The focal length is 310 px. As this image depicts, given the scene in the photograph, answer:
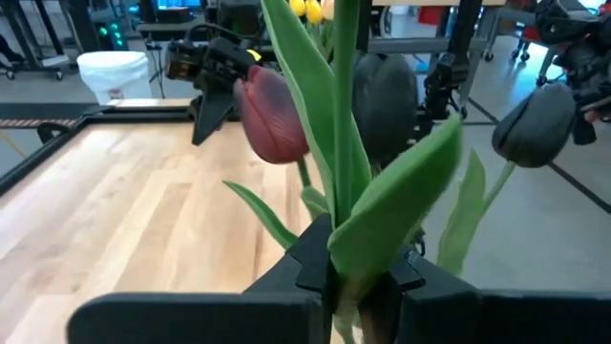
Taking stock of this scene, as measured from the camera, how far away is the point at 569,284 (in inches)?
59.53

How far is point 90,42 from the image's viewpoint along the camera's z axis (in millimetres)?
2940

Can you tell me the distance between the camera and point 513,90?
12.170 ft

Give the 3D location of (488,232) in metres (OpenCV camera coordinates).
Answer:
(1.055, 0.336, 1.799)

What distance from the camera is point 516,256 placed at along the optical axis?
1657 mm

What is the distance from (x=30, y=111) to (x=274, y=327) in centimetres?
421.6

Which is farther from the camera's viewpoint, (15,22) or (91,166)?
(15,22)

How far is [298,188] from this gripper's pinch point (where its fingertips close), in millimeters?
512

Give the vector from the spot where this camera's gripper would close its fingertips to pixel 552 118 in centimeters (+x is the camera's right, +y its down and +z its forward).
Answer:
(11.9, -4.9, 5.3)

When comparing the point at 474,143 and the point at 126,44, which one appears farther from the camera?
the point at 126,44

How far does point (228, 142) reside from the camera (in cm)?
77.2

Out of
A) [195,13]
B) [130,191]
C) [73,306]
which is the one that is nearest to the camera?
[73,306]

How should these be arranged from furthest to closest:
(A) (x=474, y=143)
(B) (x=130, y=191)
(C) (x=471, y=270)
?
1. (A) (x=474, y=143)
2. (C) (x=471, y=270)
3. (B) (x=130, y=191)

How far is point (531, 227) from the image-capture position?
1.840 m

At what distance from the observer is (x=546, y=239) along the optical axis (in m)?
1.761

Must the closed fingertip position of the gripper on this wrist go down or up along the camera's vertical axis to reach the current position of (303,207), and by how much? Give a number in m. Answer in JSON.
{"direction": "down", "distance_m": 0.041}

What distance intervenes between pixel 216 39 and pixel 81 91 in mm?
4145

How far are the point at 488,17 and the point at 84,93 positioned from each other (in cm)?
421.8

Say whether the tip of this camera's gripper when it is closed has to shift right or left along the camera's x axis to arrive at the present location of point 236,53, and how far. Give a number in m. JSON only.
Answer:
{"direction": "left", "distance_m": 0.102}

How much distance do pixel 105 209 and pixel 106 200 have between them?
31 mm

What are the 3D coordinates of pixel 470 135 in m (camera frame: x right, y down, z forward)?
(1.476, -0.364, 2.801)

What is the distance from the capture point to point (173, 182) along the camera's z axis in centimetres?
63.2

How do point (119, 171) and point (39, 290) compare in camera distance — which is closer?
point (39, 290)

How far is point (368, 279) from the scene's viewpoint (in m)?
0.073

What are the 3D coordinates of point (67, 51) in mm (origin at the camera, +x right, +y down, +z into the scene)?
(-3520, -1813, 4472)

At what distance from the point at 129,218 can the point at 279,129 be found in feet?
1.693

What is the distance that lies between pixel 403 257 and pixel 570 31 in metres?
0.693
